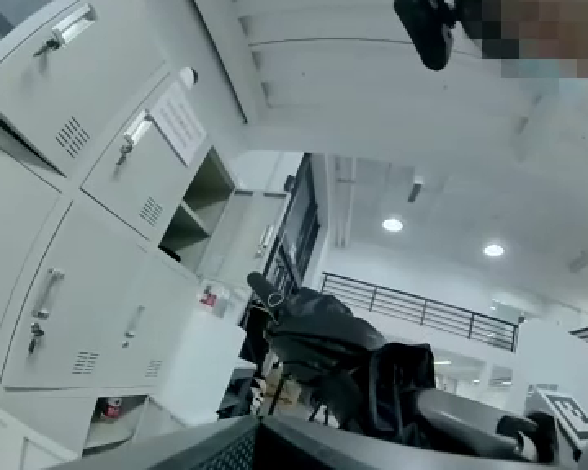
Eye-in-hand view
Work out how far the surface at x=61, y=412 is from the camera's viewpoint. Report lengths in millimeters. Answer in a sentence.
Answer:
The distance from the camera to the surface at x=61, y=412 is 325 mm.
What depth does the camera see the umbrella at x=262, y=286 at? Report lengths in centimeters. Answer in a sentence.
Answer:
The camera is separated from the umbrella at x=262, y=286 by 28.9 cm.
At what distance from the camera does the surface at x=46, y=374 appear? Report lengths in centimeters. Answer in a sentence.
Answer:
The camera sees the surface at x=46, y=374 at a depth of 30.9 cm.
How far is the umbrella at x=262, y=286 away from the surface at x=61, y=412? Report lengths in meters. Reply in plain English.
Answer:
Straight-line distance, the umbrella at x=262, y=286 to the surface at x=61, y=412: 0.619 m.
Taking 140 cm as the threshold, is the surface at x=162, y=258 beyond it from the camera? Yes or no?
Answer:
no
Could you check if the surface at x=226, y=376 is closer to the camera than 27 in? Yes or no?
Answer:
no
